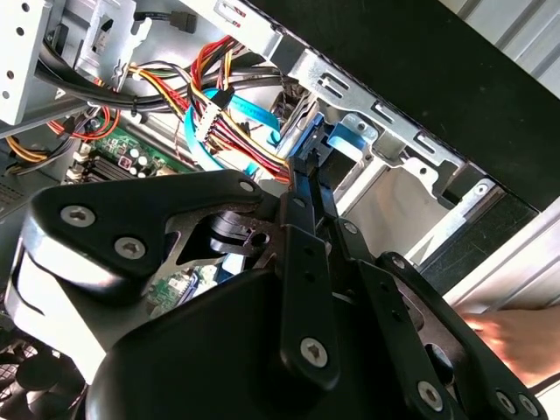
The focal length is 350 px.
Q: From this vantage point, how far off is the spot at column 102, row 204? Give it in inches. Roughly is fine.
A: Roughly 3 inches.
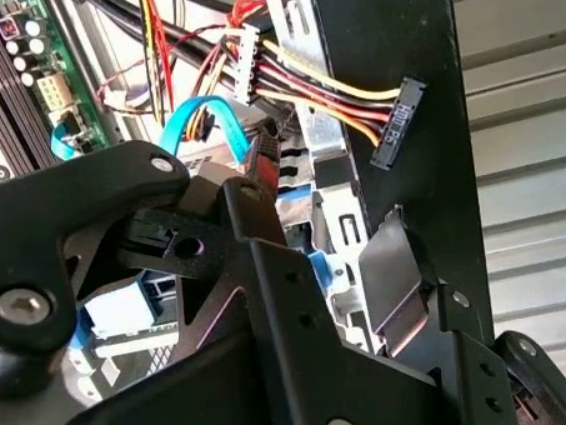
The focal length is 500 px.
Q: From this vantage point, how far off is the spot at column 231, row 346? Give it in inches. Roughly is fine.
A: Roughly 3 inches.
